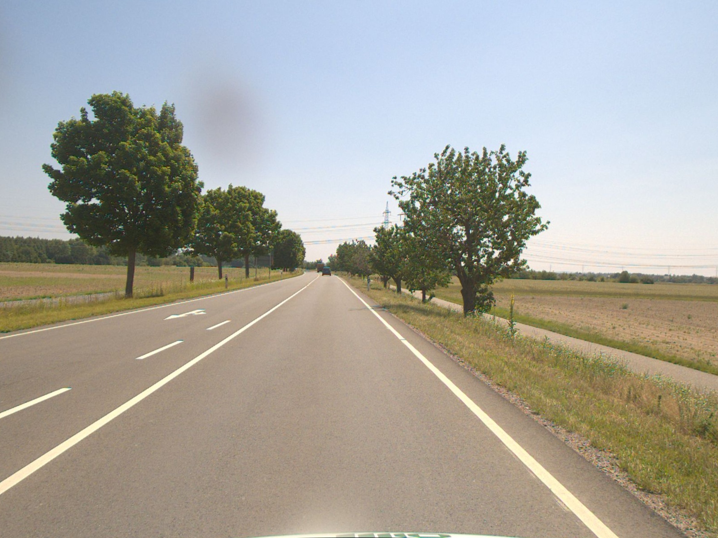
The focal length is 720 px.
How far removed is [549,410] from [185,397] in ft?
13.7

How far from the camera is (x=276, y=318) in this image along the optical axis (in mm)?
21734

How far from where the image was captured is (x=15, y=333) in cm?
1622

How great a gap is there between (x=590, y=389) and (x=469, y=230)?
854 inches

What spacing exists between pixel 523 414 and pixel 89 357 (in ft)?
25.0

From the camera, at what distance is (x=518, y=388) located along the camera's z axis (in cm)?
939

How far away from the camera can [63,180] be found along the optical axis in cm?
3428

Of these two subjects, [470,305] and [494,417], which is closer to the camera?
[494,417]

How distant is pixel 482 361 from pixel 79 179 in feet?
86.0

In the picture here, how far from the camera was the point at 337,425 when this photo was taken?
23.5 feet

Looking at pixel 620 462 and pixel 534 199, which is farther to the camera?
pixel 534 199

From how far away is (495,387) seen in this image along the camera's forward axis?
9507 millimetres

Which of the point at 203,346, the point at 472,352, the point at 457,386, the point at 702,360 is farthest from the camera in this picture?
the point at 702,360

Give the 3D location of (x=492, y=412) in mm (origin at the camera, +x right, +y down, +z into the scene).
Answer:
(1440, 1471, 7824)

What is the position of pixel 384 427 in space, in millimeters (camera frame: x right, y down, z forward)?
(253, 1479, 7101)

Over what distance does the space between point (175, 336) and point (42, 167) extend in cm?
2248

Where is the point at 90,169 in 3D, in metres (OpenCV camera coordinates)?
(-12.30, -4.36, 33.08)

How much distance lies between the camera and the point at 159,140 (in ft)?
115

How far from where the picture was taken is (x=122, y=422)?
7.25 metres

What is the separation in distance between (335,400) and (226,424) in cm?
167

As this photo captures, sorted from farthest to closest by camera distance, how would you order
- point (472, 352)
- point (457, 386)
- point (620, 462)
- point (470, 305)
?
point (470, 305) > point (472, 352) > point (457, 386) > point (620, 462)

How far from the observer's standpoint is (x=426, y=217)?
31.4 m

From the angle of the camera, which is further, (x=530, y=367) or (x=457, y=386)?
(x=530, y=367)
